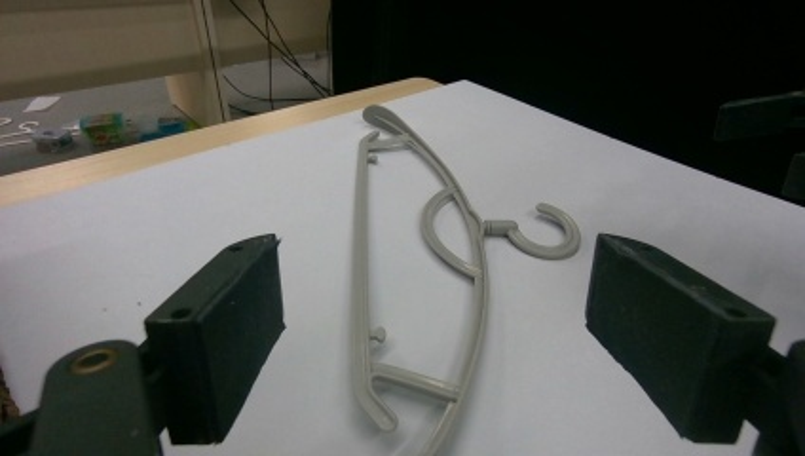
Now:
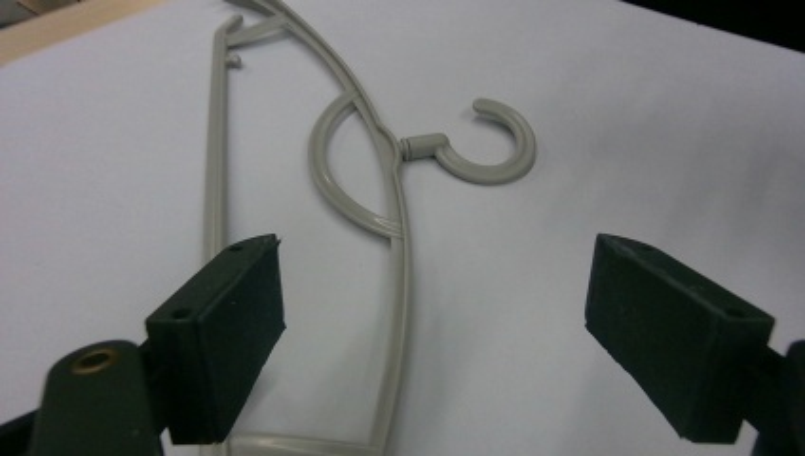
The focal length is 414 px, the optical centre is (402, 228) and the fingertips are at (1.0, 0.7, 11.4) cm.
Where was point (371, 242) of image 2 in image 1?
[461, 281]
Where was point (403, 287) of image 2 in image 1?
[482, 308]
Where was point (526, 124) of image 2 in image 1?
[574, 223]
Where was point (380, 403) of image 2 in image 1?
[464, 367]
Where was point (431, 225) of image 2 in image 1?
[503, 276]
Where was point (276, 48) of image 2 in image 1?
[400, 155]
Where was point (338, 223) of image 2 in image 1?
[439, 265]
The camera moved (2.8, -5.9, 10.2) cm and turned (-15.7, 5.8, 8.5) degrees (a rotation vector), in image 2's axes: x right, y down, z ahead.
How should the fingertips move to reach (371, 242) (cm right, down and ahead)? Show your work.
Same point in image 1: (461, 281)
Lens distortion: small
Without the rotation = (461, 281) rotated by (15.7, -5.8, -8.5) degrees = (417, 161)
Disparity in y = 161 - 242 = -81 px
Pixels from centre = 161 - 228 = -67 px
Depth = (focal length * move down - pixels from centre * move ahead) / disparity = (414 * (-5.9) - (-67) * 10.2) / (-81) = (-2442.6 - (-683.4)) / (-81) = -1759.2 / (-81) = 21.7 cm
Right of the camera = (x - centre x) * depth / focal length = (371 - 402) * 21.7 / 414 = -1.6 cm
Down from the camera = (y - centre y) * depth / focal length = (242 - 228) * 21.7 / 414 = 0.7 cm
From the fingertips = (right, down, depth) - fingertips = (-1.6, 0.7, 21.7) - (1.0, 0.7, 11.4) = (-2.6, 0.0, 10.3) cm
If I closed now, would that point be between the fingertips? no
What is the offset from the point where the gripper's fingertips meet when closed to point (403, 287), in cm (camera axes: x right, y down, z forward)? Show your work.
Same point in image 1: (482, 308)
Lens distortion: small
Without the rotation = (482, 308) rotated by (15.7, -5.8, -8.5) degrees = (441, 184)
Disparity in y = 184 - 287 = -103 px
Pixels from centre = 184 - 228 = -44 px
Depth = (focal length * move down - pixels from centre * move ahead) / disparity = (414 * (-5.9) - (-44) * 10.2) / (-103) = (-2442.6 - (-448.8)) / (-103) = -1993.8 / (-103) = 19.4 cm
Right of the camera = (x - centre x) * depth / focal length = (403 - 402) * 19.4 / 414 = 0.0 cm
Down from the camera = (y - centre y) * depth / focal length = (287 - 228) * 19.4 / 414 = 2.8 cm
From the fingertips = (right, down, depth) - fingertips = (0.0, 2.8, 19.4) - (1.0, 0.7, 11.4) = (-1.0, 2.1, 8.0) cm
If I closed now, would that point be between the fingertips? no
